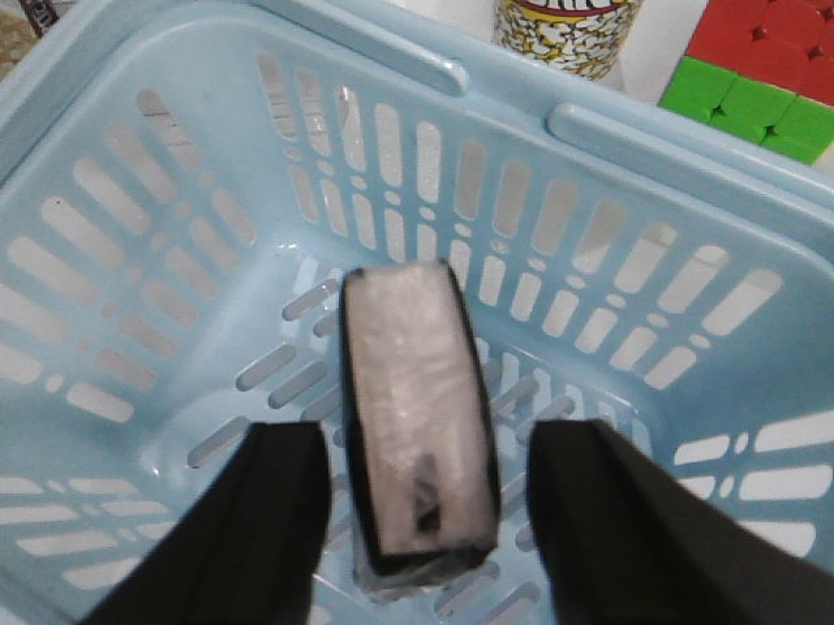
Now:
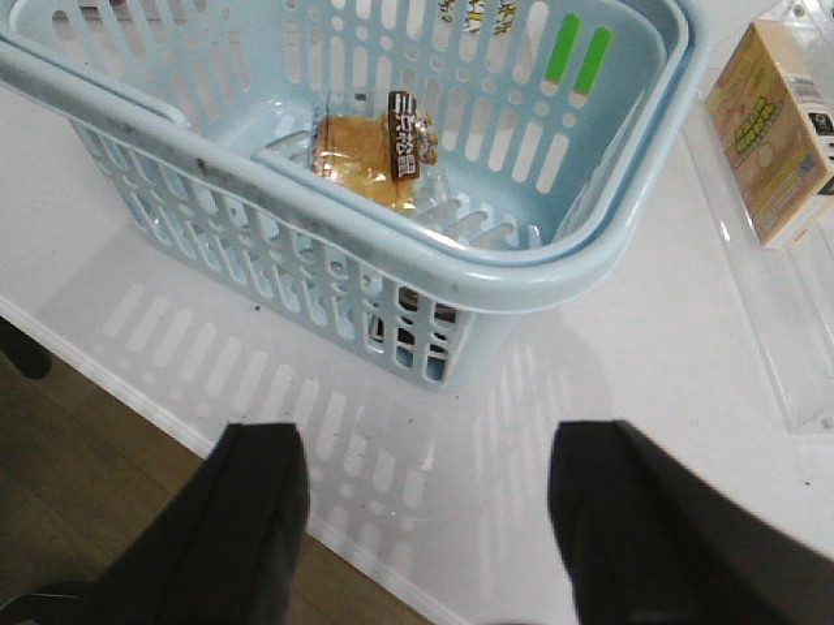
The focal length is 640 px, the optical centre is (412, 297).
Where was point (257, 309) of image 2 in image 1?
hidden
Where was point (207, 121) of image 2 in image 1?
[203, 301]
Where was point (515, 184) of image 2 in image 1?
[614, 370]
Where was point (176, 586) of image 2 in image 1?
on the gripper
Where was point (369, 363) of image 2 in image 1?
out of view
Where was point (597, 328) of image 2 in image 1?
hidden
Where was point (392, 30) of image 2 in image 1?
[435, 203]
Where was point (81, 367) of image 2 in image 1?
out of view
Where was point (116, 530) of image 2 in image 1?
hidden
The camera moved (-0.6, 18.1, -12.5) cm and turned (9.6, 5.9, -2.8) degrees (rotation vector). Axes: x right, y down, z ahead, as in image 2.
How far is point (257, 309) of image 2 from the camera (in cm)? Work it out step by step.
In image 1: hidden, so can't triangulate
Depth by eye: about 42.0 cm
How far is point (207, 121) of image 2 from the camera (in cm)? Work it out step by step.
In image 1: (203, 301)
Lens distortion: small
Corrected for the turn = (203, 301) rotated by (-9.6, -5.9, 2.8) degrees = (121, 399)
Shift in y = 399 - 121 = 278 px
Pixels from centre = 399 - 297 = 102 px
Depth = (focal length * move down - pixels from centre * move ahead) / shift = (640 * 18.1 - 102 * (-12.5)) / 278 = (11584 - (-1275)) / 278 = 12859 / 278 = 46.3 cm
